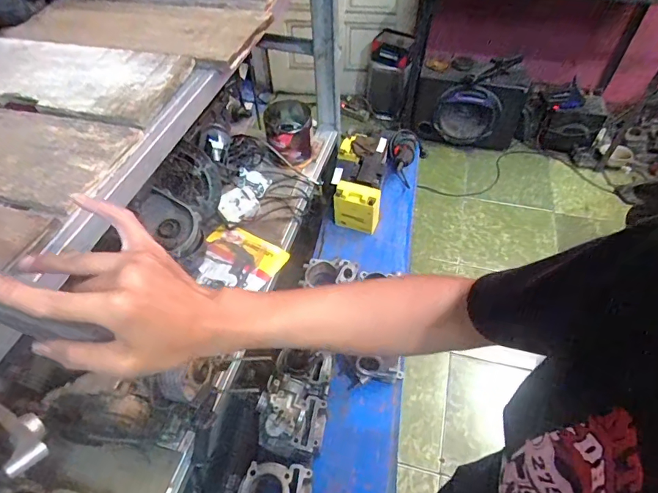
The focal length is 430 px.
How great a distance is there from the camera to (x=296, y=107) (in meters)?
1.305

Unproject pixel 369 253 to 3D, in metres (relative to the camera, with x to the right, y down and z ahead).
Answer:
(0.114, 0.020, 1.215)

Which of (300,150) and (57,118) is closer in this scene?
(57,118)

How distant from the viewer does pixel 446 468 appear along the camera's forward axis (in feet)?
4.127

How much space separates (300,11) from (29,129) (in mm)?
1763

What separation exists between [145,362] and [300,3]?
6.643ft

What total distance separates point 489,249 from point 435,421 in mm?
718

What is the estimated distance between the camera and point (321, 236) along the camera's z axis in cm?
119.1

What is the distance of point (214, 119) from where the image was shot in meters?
1.314

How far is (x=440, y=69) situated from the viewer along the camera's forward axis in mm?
1821

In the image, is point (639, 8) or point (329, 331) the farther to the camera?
point (639, 8)

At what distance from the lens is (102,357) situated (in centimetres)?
30.0

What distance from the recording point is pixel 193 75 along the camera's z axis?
0.625m

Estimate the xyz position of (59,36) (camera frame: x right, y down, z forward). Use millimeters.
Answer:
(-437, -340, 704)

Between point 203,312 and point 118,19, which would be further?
point 118,19

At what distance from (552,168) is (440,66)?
68.1 cm

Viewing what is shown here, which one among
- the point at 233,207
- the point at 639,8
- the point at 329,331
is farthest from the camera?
the point at 639,8

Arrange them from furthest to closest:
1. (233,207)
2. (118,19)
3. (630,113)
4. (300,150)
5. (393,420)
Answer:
(630,113) > (300,150) > (233,207) > (393,420) > (118,19)

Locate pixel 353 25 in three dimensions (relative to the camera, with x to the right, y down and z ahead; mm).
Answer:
(120, -1079, 2105)

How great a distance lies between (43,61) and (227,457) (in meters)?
1.022

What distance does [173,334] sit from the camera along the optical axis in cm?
31.8

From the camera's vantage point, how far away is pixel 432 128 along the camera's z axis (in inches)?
79.16

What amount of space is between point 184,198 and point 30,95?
603 millimetres
